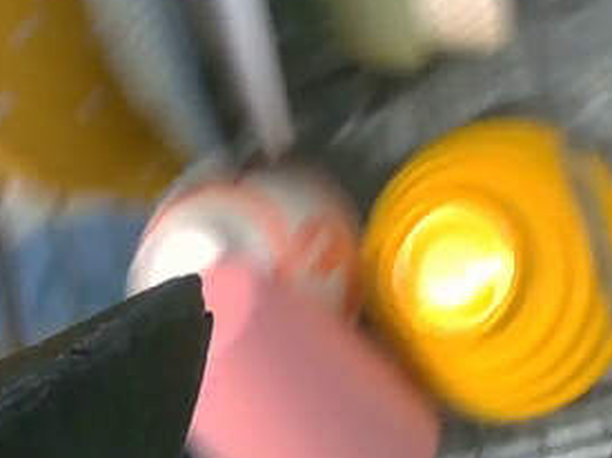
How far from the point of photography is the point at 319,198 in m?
0.40

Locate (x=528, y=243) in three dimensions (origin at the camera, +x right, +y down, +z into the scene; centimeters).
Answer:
(8.3, 0.6, 31.9)

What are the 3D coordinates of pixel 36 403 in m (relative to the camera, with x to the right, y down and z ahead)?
(-0.029, 0.019, 0.104)

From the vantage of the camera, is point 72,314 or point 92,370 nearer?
point 92,370

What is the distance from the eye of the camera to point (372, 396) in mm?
334

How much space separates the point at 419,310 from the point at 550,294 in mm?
51

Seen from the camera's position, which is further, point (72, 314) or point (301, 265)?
point (72, 314)

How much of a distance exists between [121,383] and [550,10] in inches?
12.52

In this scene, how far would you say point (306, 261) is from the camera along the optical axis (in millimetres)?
383

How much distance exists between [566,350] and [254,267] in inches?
4.80

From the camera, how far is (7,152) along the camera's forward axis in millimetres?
348

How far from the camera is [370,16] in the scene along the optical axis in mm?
329

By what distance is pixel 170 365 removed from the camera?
0.467 feet

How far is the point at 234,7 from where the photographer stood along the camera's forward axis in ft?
0.92

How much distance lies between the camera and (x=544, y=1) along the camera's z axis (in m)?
0.39

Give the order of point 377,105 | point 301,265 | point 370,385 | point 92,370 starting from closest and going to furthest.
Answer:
point 92,370 → point 370,385 → point 301,265 → point 377,105

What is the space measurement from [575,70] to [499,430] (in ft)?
0.55

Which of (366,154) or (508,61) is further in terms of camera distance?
(366,154)

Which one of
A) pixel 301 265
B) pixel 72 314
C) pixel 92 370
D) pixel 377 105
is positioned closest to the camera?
pixel 92 370

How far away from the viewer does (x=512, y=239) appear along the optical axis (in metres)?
0.32

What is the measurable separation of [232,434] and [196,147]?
10.3cm

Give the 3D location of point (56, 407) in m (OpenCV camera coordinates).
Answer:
(-0.028, 0.020, 0.108)

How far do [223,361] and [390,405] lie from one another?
0.07 meters
